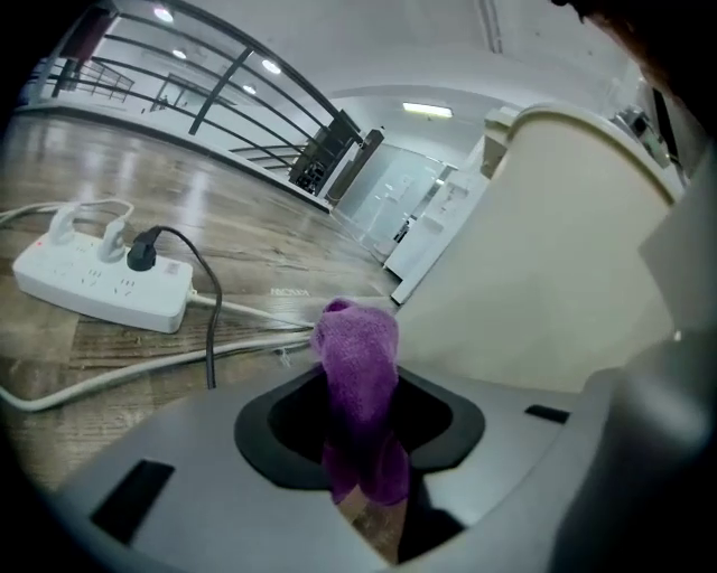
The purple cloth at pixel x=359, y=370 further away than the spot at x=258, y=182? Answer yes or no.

No.

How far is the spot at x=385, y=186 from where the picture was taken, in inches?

~144.6 in.

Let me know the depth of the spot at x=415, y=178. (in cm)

~337.5 cm.

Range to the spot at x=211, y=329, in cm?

~14.5 cm.

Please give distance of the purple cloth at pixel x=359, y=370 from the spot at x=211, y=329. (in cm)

~17.2 cm.

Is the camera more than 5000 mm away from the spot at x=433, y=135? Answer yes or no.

No.

